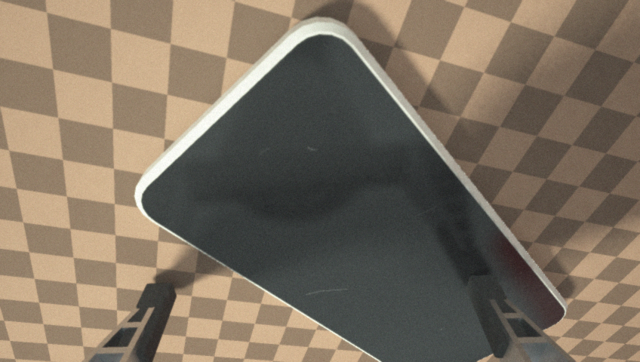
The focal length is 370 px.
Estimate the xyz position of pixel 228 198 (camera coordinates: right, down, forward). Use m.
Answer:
(-0.024, 0.005, 0.099)

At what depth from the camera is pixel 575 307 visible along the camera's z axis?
0.156 m

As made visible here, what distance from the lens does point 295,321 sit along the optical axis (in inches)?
5.75

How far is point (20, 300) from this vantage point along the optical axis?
0.127m

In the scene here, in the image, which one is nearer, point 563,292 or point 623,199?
point 623,199

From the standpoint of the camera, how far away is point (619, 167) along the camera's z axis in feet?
0.377

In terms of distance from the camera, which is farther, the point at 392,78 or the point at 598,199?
the point at 598,199

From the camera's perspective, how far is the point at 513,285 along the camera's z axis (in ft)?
0.429

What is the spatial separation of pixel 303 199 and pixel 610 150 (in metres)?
0.092

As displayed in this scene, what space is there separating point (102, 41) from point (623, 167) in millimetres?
148

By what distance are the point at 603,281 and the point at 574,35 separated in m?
0.107

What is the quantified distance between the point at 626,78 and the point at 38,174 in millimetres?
158

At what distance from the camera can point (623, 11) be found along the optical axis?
0.088m

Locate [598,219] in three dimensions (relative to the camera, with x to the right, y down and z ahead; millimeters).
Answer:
(95, 13, 127)

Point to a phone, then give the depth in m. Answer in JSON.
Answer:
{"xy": [343, 204], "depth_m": 0.104}

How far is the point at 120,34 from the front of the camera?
0.082m

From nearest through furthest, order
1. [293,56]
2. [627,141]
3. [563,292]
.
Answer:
1. [293,56]
2. [627,141]
3. [563,292]

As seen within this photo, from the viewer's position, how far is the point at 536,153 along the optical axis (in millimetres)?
109
